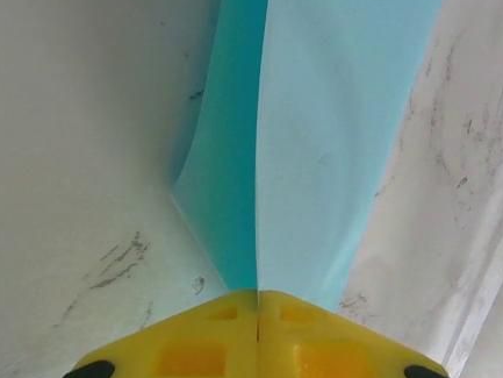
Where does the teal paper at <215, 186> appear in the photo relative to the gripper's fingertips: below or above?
above
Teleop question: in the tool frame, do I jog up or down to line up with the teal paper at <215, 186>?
up
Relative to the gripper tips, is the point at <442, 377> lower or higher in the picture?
lower
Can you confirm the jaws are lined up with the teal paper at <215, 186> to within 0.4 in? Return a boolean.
false
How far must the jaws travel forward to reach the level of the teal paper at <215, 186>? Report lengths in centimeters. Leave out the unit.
1.7
